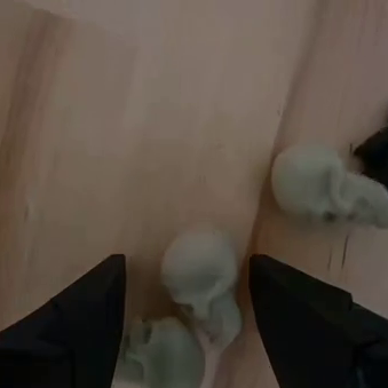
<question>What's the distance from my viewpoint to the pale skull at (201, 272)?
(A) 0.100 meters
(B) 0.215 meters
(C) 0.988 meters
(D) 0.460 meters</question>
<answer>A</answer>
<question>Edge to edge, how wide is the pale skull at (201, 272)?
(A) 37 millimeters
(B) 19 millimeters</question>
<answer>B</answer>
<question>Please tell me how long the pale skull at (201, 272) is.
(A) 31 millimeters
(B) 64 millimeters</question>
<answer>A</answer>
